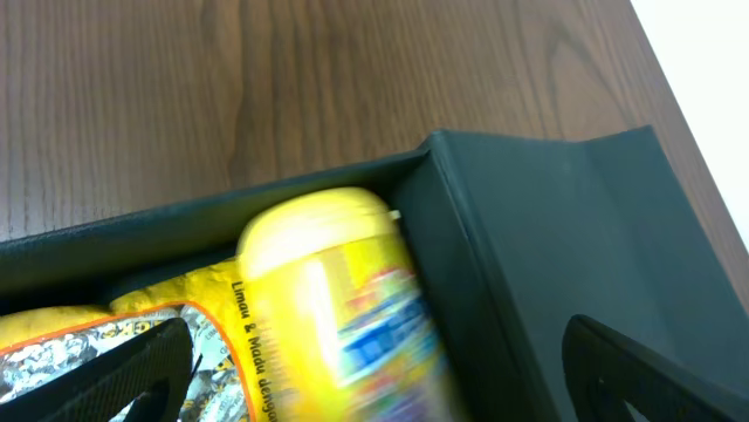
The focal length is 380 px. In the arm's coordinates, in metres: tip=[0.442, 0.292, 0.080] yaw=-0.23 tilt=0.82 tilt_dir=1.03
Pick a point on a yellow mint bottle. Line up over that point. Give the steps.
Yellow mint bottle: at (344, 363)
Going straight down, the gripper lands at: (350, 347)
Offset right in the image: about -0.001 m
Offset up in the image: about -0.004 m
Image right, in the arm's axes = (cos(yaw), sin(yaw)) = (cos(-0.23), sin(-0.23)) = (0.974, -0.228)
Image up, in the arm's axes = (-sin(yaw), cos(yaw)) = (0.228, 0.974)
Move = offset right * image right + offset up * image up = -0.001 * (0.974, -0.228) + (-0.004) * (0.228, 0.974) = (-0.002, -0.004) m
Goal = tip + move = (0.442, 0.292) + (-0.002, -0.004) = (0.440, 0.288) m
Length of the move = sqrt((-0.002)^2 + (-0.004)^2) = 0.004 m
Lined up to begin with (within 0.02 m)? 0.004 < 0.02, so yes
